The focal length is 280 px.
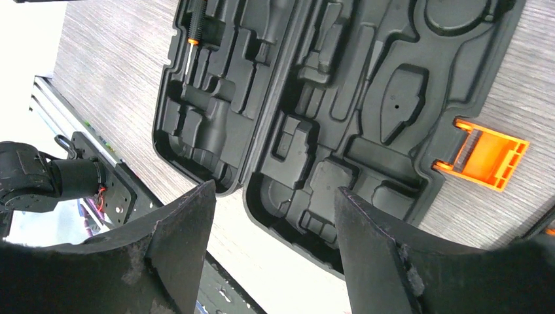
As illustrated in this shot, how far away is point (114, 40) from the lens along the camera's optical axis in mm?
433

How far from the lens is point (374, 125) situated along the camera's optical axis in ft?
0.728

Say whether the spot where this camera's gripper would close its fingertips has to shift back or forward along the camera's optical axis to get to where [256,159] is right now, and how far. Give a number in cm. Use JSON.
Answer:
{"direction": "forward", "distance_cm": 8.8}

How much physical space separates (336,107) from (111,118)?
382mm

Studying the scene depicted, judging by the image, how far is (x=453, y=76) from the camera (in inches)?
7.22

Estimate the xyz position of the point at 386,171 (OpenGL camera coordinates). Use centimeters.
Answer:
(8.4, -1.0, -22.1)

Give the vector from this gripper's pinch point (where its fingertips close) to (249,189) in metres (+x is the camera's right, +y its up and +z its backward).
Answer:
(-0.023, -0.010, -0.096)

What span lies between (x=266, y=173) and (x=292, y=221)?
4.7 centimetres

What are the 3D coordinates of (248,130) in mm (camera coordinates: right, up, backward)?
(-28, 25, -260)

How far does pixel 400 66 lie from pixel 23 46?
684mm

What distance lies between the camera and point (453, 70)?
0.605 feet

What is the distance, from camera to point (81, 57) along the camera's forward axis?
488 mm

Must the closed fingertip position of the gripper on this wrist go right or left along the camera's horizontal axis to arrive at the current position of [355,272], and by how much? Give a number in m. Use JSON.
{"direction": "right", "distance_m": 0.032}

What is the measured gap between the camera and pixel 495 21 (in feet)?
0.583

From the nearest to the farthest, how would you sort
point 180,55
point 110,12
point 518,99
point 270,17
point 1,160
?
point 518,99
point 270,17
point 180,55
point 1,160
point 110,12

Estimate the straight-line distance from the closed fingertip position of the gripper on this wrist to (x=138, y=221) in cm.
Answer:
7.1

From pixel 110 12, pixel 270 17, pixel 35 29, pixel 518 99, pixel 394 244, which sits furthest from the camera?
pixel 35 29

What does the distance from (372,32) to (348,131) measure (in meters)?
0.079

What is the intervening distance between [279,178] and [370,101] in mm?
95

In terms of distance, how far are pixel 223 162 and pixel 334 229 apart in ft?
0.428

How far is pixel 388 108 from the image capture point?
21.2 centimetres

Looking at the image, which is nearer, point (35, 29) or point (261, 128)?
point (261, 128)

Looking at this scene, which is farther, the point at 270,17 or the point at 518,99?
the point at 270,17

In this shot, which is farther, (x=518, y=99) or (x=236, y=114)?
(x=236, y=114)

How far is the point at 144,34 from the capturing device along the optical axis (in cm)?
39.4

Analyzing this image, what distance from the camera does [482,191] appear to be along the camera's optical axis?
0.657 ft

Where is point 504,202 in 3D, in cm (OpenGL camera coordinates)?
(15.6, -3.1, -19.4)
